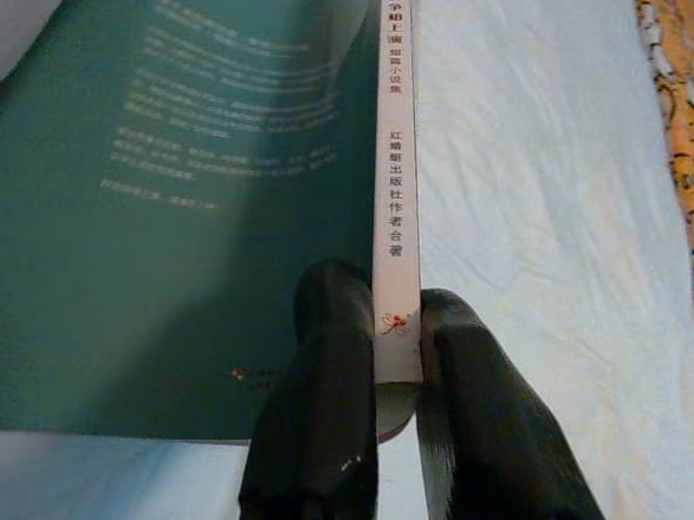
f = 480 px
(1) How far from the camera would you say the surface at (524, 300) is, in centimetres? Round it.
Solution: 29 centimetres.
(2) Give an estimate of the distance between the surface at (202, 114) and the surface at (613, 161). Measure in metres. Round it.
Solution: 0.45 metres.
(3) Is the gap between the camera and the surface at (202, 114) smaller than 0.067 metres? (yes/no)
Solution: No.
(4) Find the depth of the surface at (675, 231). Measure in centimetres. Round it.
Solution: 56 centimetres.
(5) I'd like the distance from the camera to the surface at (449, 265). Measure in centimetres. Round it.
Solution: 25 centimetres.
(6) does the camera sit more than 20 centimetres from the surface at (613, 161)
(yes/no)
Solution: Yes.
